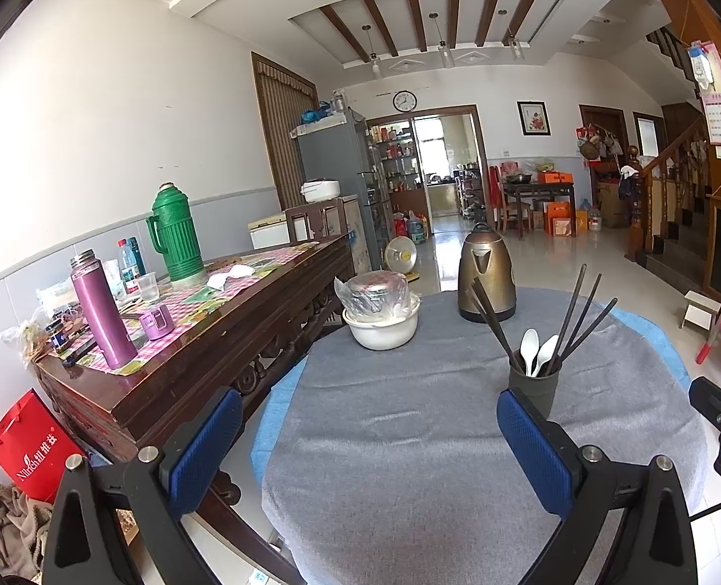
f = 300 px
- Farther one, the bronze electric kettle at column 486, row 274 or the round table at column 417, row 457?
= bronze electric kettle
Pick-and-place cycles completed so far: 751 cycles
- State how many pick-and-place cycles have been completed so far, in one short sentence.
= So far, 751 cycles have been completed.
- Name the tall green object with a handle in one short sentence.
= It is a green thermos jug.
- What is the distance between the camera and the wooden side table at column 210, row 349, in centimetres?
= 45
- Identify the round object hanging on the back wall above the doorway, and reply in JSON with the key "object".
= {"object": "clock"}
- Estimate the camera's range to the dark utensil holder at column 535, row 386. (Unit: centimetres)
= 34
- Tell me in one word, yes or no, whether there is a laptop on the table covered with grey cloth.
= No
